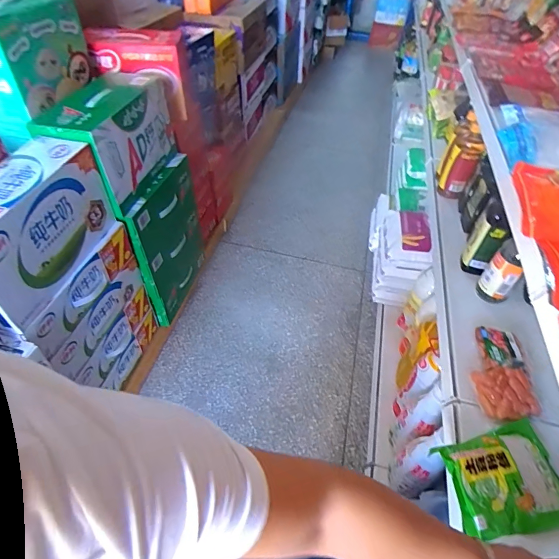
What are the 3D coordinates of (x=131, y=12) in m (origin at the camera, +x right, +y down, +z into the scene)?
(-0.622, -1.121, 1.596)

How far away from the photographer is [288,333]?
138.4 centimetres

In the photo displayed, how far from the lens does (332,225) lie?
1.874 meters

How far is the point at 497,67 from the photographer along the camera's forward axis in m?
0.993

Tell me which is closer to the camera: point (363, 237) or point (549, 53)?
point (549, 53)

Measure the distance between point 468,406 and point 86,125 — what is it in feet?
3.095

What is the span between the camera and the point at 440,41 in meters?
2.024

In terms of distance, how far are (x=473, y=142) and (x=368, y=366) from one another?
0.746m

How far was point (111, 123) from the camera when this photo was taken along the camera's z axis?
0.862 metres

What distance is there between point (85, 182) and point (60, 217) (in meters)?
0.112

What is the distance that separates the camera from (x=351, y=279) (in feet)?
5.152

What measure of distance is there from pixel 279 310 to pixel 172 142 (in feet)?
2.287

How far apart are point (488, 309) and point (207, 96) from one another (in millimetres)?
1333

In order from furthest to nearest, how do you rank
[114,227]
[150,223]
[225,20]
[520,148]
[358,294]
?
[225,20]
[358,294]
[150,223]
[114,227]
[520,148]

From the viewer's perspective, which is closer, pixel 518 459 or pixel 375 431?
pixel 518 459

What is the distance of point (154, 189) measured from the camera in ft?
3.559

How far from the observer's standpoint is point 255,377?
4.129 ft

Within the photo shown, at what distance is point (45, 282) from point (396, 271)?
929 millimetres

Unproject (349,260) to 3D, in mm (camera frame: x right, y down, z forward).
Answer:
(305, -82, 1646)

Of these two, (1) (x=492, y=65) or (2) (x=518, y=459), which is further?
(1) (x=492, y=65)

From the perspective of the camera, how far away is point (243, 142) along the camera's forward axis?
2.269 metres

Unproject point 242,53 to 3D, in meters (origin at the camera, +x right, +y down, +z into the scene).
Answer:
(-0.177, -1.088, 1.827)

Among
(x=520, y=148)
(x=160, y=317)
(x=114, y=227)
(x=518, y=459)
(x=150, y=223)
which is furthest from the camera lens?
(x=160, y=317)
